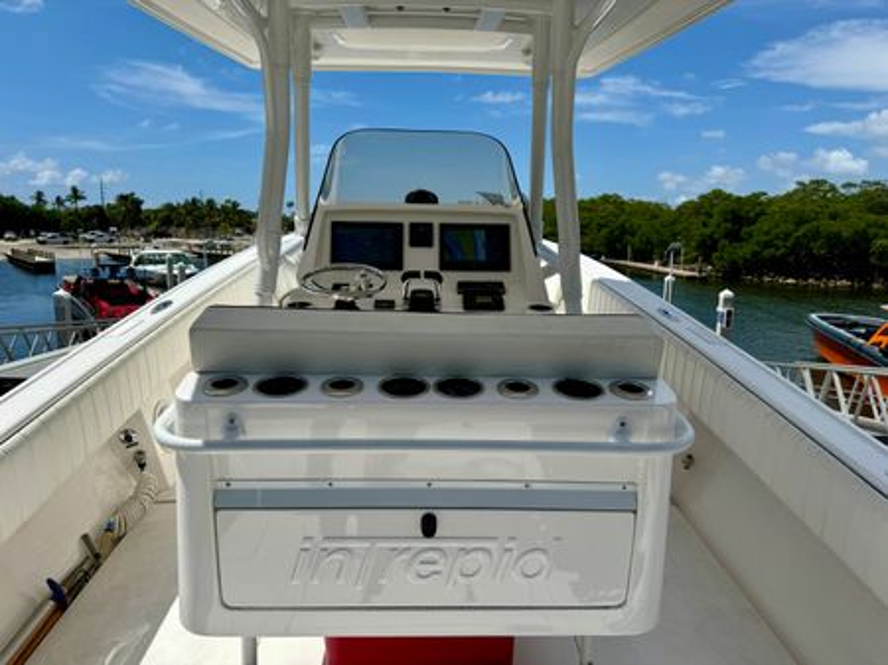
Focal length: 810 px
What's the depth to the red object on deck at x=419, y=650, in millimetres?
2509 mm
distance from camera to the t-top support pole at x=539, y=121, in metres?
4.726 m
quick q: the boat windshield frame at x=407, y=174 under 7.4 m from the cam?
Yep
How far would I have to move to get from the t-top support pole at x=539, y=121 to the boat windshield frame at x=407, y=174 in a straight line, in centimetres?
83.4 cm
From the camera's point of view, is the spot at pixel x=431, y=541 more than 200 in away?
Nope
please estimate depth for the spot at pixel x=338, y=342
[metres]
2.359 m
